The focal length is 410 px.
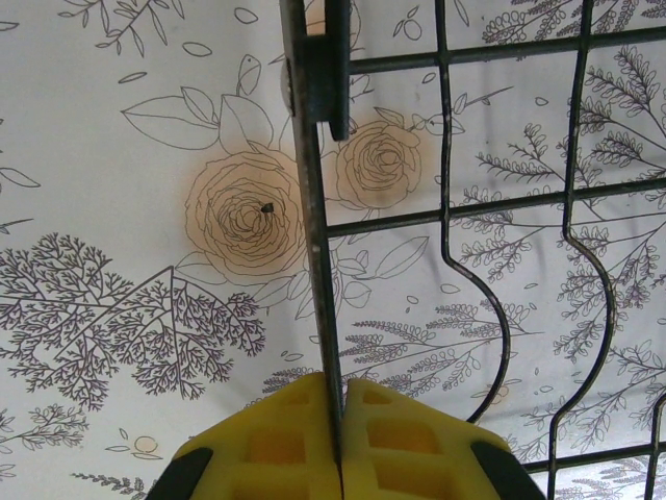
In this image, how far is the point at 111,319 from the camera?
127 mm

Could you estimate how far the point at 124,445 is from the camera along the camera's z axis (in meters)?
0.141

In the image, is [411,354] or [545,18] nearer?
[545,18]

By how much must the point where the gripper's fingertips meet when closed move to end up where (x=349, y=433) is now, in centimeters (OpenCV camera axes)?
(0.0, -0.4, -2.6)

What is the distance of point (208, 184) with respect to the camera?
0.118 m

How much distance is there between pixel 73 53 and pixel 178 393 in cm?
10.6

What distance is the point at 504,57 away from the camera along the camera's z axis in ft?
0.382

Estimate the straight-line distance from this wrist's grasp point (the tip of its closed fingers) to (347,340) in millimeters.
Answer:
45

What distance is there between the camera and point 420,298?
13.7cm

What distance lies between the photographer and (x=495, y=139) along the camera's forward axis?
0.406 ft

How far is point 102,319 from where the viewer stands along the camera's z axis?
127 millimetres

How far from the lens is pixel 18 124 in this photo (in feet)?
0.355

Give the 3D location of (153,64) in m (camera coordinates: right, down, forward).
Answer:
(-0.049, -0.050, 0.108)

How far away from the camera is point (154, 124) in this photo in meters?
0.112

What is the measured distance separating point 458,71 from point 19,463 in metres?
0.192

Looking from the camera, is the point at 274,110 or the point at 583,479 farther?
the point at 583,479

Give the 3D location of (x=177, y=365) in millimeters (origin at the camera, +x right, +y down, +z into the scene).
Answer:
(-53, 38, 134)

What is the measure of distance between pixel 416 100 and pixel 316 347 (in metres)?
0.085

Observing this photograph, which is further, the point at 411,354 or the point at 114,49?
the point at 411,354

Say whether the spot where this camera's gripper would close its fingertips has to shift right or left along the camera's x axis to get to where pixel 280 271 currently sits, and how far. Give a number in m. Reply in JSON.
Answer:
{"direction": "left", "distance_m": 0.020}

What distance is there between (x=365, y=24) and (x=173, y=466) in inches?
4.39

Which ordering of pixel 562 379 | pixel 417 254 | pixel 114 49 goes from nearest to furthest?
pixel 114 49, pixel 417 254, pixel 562 379

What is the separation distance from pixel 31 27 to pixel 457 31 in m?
0.112

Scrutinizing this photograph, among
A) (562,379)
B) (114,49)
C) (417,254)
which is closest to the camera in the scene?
(114,49)

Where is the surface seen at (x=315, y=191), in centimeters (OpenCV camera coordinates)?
(-0.4, -1.0, 7.0)

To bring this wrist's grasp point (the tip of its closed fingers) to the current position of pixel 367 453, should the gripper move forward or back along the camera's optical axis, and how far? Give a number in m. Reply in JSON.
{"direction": "back", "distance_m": 0.031}

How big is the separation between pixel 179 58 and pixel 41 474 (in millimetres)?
147
